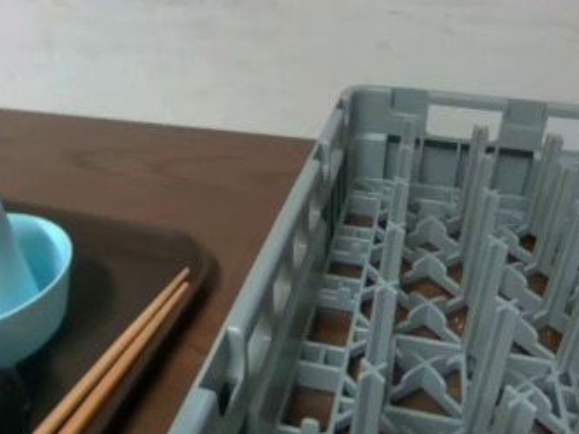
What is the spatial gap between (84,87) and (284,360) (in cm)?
48.1

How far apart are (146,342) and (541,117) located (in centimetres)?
33.4

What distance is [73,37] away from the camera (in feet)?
2.013

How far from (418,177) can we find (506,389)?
0.227 metres

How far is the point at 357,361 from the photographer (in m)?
0.320

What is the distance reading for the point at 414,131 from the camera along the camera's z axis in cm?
45.1

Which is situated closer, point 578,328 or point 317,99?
point 578,328

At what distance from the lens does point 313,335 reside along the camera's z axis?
339 millimetres

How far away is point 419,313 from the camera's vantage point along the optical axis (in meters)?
0.349

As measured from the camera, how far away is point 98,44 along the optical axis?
2.005ft

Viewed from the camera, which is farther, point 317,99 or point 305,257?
point 317,99

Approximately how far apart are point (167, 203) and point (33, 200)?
11.8 centimetres

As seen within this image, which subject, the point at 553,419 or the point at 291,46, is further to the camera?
the point at 291,46

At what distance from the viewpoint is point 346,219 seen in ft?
1.475

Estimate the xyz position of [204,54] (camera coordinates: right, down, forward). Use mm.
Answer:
(-89, -171, 591)

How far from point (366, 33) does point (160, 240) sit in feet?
0.941

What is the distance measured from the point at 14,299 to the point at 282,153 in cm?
31.5

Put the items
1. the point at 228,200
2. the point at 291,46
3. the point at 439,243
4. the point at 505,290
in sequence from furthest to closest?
1. the point at 291,46
2. the point at 228,200
3. the point at 439,243
4. the point at 505,290

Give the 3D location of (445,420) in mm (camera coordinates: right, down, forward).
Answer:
(76, 100, 275)

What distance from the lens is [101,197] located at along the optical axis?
0.496 m

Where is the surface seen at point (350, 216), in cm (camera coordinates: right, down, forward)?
(4.9, -0.1, 45.2)

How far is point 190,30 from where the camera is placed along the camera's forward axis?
0.582m

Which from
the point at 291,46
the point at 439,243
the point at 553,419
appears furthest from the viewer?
the point at 291,46
